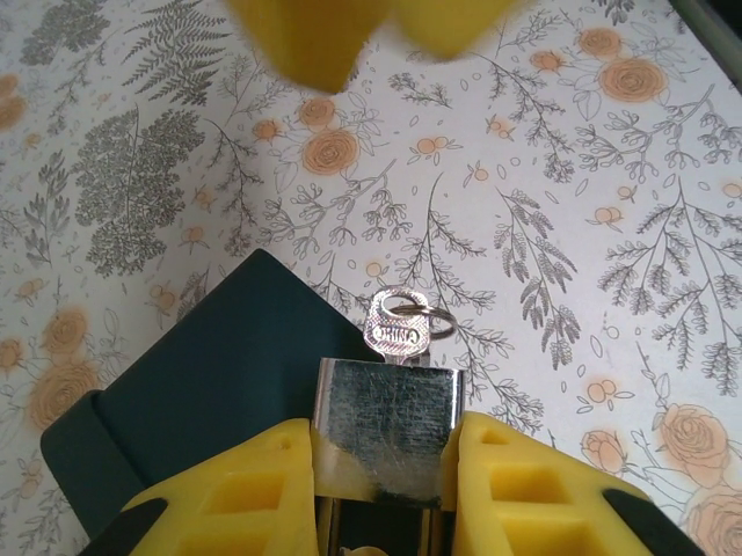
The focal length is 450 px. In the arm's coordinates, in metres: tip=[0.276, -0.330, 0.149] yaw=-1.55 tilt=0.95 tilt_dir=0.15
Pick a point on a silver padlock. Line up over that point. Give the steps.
Silver padlock: at (388, 419)
Where the gripper would land: (383, 443)
Error right in the picture ≈ 0.003 m
Error up in the picture ≈ 0.003 m
Picture right, in the arm's axes = (cos(yaw), sin(yaw)) = (cos(-1.55), sin(-1.55)) = (0.021, -1.000)
Picture up, in the arm's axes = (-sin(yaw), cos(yaw)) = (1.000, 0.021)
Move = error right × picture right + error up × picture up = 0.003 × (0.021, -1.000) + 0.003 × (1.000, 0.021) = (0.003, -0.003) m
New position = tip + move = (0.276, -0.330) + (0.003, -0.003) = (0.279, -0.333) m
Distance to move = √(0.003² + (-0.003)²) = 0.004 m
Lined up before the move (within 0.02 m)? 0.004 < 0.02, so yes
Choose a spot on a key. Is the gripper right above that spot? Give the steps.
Key: at (394, 333)
Where the gripper would land: (383, 443)
Error right in the picture ≈ 0.004 m
Error up in the picture ≈ 0.021 m
Picture right, in the arm's axes = (cos(yaw), sin(yaw)) = (cos(-1.55), sin(-1.55)) = (0.021, -1.000)
Picture up, in the arm's axes = (-sin(yaw), cos(yaw)) = (1.000, 0.021)
Move = error right × picture right + error up × picture up = 0.004 × (0.021, -1.000) + 0.021 × (1.000, 0.021) = (0.021, -0.004) m
New position = tip + move = (0.276, -0.330) + (0.021, -0.004) = (0.297, -0.334) m
Distance to move = √(0.021² + (-0.004)²) = 0.021 m
Lined up (within 0.02 m)? 0.021 ≥ 0.02, so no
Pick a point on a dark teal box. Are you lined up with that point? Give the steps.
Dark teal box: at (197, 388)
Where the gripper would land: (383, 443)
Error right in the picture ≈ -0.047 m
Error up in the picture ≈ 0.015 m
Picture right, in the arm's axes = (cos(yaw), sin(yaw)) = (cos(-1.55), sin(-1.55)) = (0.021, -1.000)
Picture up, in the arm's axes = (-sin(yaw), cos(yaw)) = (1.000, 0.021)
Move = error right × picture right + error up × picture up = -0.047 × (0.021, -1.000) + 0.015 × (1.000, 0.021) = (0.014, 0.047) m
New position = tip + move = (0.276, -0.330) + (0.014, 0.047) = (0.290, -0.283) m
Distance to move = √(0.014² + 0.047²) = 0.049 m
Lined up (within 0.02 m)? 0.049 ≥ 0.02, so no
